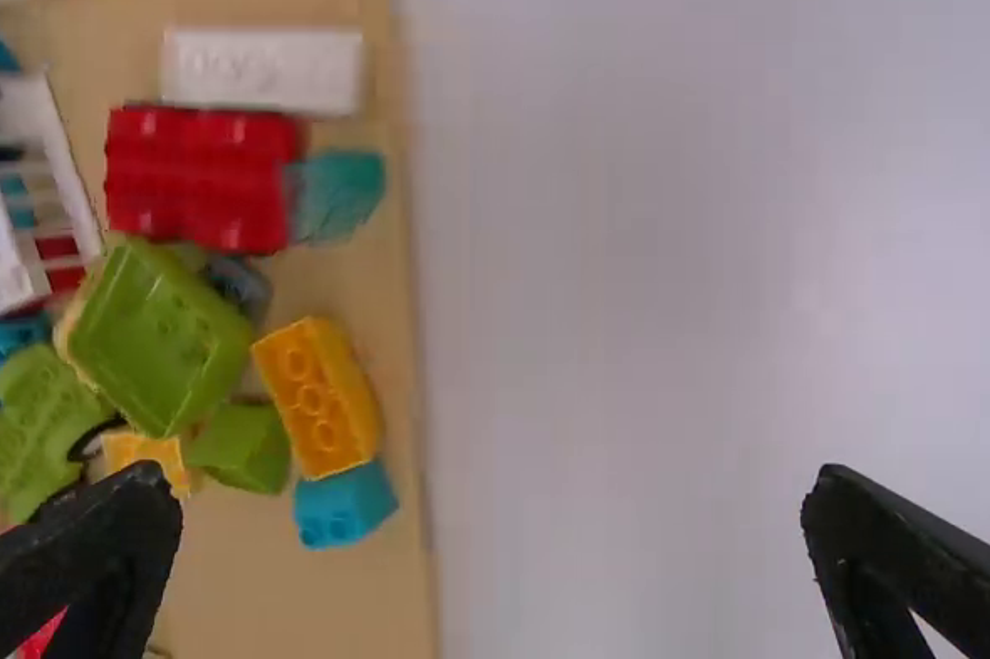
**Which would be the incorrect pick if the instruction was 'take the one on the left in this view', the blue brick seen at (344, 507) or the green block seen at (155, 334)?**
the blue brick

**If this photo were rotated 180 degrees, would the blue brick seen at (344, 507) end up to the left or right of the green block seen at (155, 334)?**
left

